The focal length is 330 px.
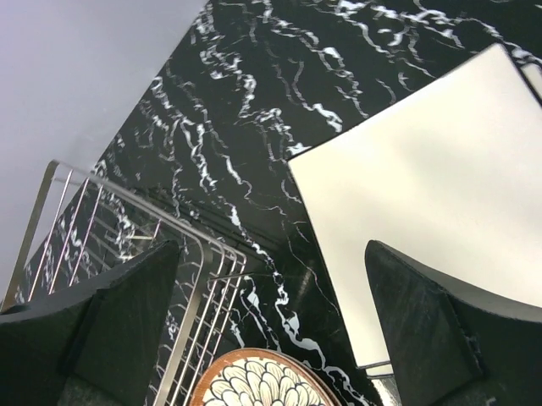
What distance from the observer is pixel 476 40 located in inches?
12.47

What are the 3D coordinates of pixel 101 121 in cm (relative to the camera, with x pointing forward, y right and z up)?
(62.0, -32.6, 16.1)

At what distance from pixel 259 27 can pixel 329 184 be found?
0.966 feet

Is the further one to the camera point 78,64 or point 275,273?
point 78,64

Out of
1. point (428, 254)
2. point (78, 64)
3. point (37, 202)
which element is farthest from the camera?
point (37, 202)

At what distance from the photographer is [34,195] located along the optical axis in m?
0.658

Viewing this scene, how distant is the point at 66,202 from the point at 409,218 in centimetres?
70.6

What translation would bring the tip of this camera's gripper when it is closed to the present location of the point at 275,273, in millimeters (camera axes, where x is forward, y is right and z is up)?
(249, 3, -61)

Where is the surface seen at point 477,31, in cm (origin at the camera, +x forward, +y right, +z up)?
(31.7, 19.6, 17.0)

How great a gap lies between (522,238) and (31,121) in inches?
27.19

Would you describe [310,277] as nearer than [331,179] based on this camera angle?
No

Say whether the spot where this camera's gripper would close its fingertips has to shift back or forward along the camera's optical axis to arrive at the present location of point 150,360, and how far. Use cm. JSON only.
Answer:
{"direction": "back", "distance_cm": 3.2}

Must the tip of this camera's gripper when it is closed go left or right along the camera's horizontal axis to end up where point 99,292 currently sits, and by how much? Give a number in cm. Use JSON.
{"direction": "left", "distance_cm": 4.5}

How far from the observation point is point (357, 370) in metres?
0.328

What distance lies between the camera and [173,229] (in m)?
0.513

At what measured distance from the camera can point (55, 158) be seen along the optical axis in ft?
2.046

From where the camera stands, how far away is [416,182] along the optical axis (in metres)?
0.294

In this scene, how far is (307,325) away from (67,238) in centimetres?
58.1

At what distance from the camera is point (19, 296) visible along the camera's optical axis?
2.548 feet

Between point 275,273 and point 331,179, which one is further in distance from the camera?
point 275,273

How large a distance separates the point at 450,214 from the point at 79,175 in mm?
688

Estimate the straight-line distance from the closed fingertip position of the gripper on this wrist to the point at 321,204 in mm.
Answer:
191

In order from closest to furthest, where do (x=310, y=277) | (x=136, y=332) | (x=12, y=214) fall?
(x=136, y=332) < (x=310, y=277) < (x=12, y=214)

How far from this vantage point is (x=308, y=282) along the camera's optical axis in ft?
1.224

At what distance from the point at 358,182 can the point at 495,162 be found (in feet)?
0.368

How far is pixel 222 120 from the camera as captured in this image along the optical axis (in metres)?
0.493

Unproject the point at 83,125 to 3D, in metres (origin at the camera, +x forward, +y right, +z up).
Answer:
(0.607, -0.353, 0.150)
